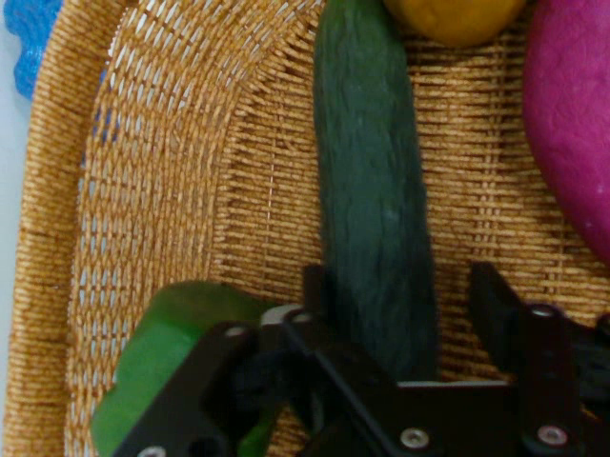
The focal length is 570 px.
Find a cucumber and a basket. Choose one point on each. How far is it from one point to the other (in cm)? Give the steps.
Cucumber: pixel (379, 304), depth ≈ 18.3 cm
Basket: pixel (172, 171), depth ≈ 26.9 cm
Gap in the image plane ≈ 9.9 cm
Depth gap = 26.9 − 18.3 = 8.6 cm
Total distance = √(gap in the image plane² + depth gap²) = √(9.9² + 8.6²) = 13.1 cm
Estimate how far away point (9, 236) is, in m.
0.439
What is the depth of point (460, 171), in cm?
23.0
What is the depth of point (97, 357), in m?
0.251
